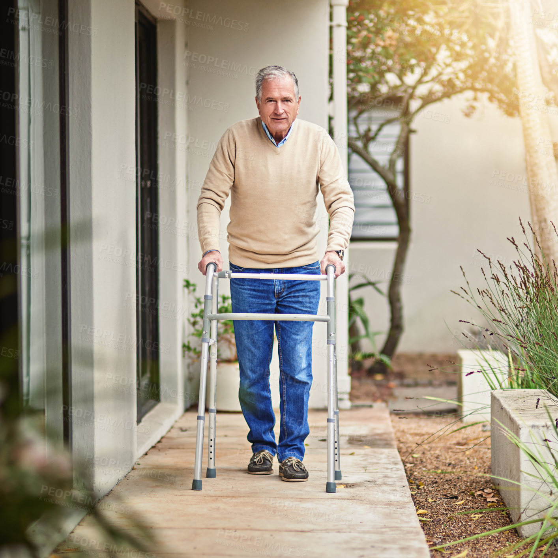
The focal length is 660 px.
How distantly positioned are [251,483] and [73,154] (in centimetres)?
151

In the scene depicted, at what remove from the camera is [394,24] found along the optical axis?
5949 millimetres

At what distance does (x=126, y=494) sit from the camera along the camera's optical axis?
262cm

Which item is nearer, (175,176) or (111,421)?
(111,421)

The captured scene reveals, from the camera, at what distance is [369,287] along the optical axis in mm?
7305

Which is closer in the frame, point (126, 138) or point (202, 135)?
point (126, 138)

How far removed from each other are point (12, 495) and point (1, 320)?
4.20 ft

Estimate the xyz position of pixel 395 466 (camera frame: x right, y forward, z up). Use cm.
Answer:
(54, 308, -87)

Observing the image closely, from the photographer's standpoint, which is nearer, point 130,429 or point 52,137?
point 52,137

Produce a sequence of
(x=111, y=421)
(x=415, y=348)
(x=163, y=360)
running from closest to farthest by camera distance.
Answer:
1. (x=111, y=421)
2. (x=163, y=360)
3. (x=415, y=348)

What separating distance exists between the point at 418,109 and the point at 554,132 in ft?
5.38

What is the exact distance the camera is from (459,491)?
2.97 meters

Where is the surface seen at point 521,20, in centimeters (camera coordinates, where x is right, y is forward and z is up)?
(181, 494, 193)

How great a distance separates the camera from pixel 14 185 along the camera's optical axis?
213 centimetres

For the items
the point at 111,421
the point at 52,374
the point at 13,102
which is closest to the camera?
the point at 52,374

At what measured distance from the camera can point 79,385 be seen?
2.26 meters

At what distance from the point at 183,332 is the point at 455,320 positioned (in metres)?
3.97

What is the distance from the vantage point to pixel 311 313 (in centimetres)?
294

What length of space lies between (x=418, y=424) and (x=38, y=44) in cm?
338

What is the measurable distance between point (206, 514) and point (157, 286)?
1.91 metres

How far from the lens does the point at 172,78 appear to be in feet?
13.3

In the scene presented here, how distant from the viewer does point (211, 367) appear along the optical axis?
116 inches

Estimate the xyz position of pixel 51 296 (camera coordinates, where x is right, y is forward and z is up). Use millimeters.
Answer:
(-827, 2402, -65)
